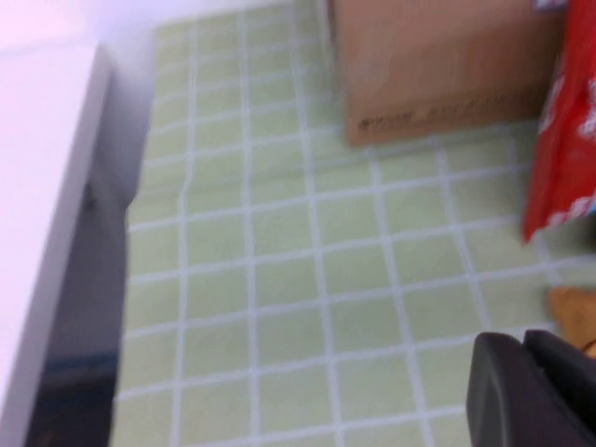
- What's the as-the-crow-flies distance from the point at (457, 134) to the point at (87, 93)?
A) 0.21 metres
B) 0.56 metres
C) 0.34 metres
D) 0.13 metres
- C) 0.34 metres
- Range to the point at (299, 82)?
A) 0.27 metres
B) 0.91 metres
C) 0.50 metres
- C) 0.50 metres
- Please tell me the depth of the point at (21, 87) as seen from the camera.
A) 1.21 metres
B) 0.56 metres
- B) 0.56 metres
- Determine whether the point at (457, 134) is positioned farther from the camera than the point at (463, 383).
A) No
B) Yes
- B) Yes
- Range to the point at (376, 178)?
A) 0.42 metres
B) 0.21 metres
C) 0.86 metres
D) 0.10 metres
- A) 0.42 metres
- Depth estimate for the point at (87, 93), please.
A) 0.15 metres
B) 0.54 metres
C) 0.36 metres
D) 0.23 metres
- B) 0.54 metres
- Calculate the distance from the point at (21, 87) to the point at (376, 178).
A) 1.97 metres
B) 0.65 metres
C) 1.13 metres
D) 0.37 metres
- D) 0.37 metres
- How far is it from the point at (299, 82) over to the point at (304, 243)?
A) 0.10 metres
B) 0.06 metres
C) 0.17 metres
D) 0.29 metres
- C) 0.17 metres
